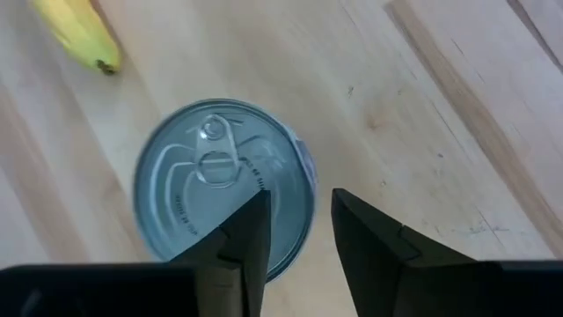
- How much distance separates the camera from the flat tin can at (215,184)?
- approximately 11.6 cm
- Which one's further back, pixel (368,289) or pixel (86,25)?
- pixel (86,25)
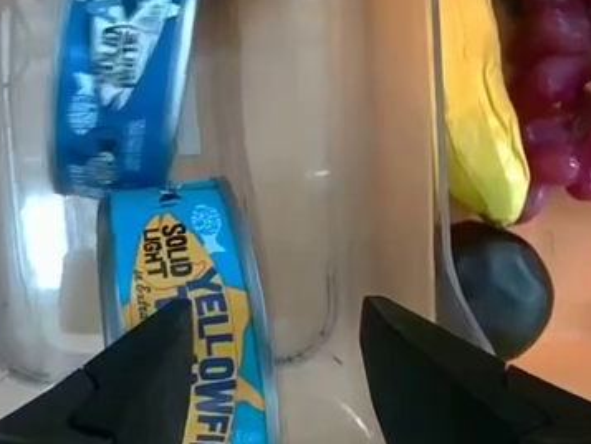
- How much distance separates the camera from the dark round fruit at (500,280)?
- approximately 19.7 cm
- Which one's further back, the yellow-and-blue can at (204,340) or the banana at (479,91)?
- the banana
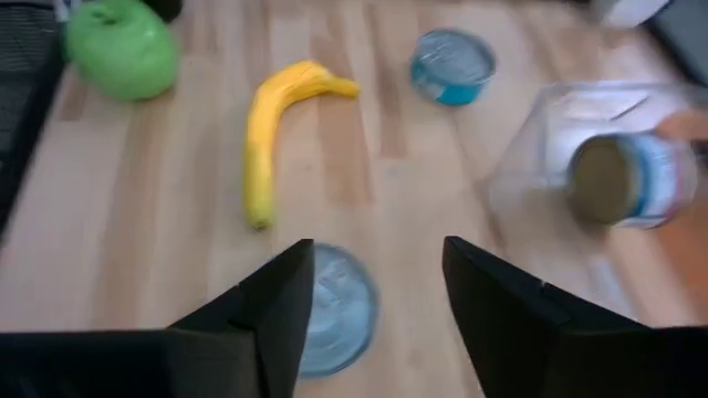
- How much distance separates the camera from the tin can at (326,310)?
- approximately 23.6 cm
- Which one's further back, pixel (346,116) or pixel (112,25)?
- pixel (346,116)
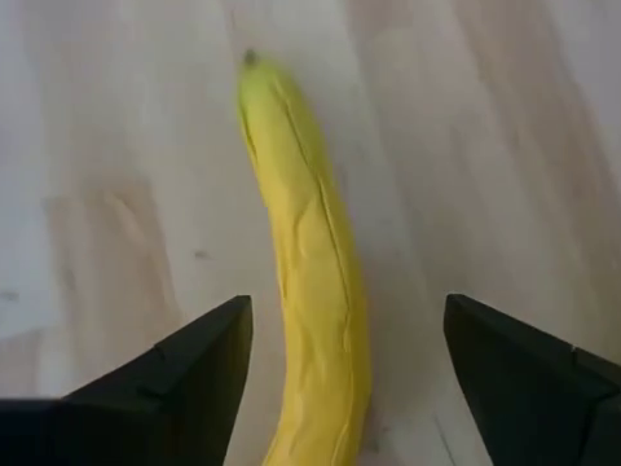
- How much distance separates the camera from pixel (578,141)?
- approximately 15.8 cm
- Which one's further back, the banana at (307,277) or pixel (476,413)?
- the banana at (307,277)
